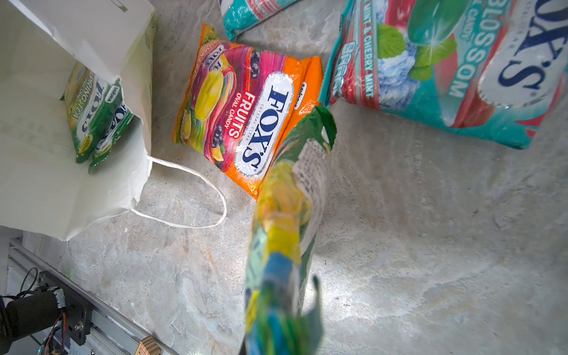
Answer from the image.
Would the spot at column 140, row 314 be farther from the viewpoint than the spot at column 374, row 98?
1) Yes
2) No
1
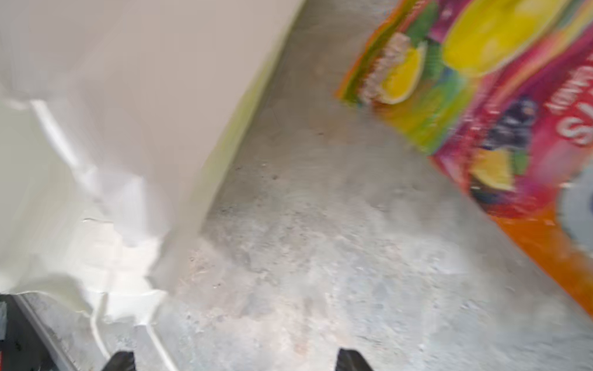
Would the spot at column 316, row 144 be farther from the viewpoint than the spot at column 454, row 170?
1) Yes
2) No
1
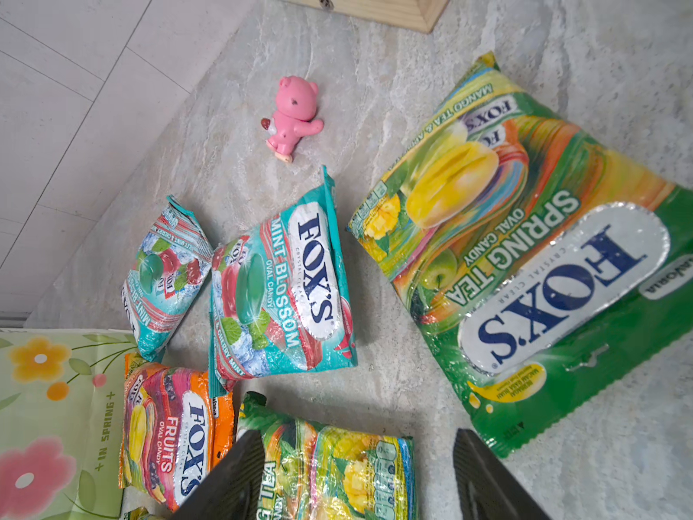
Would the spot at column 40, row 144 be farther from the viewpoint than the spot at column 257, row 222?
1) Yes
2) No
1
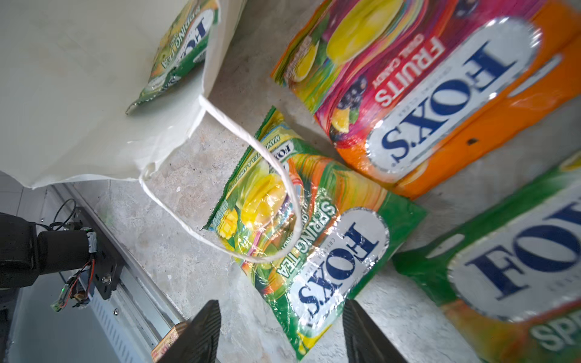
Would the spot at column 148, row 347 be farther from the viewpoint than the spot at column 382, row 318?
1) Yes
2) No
1
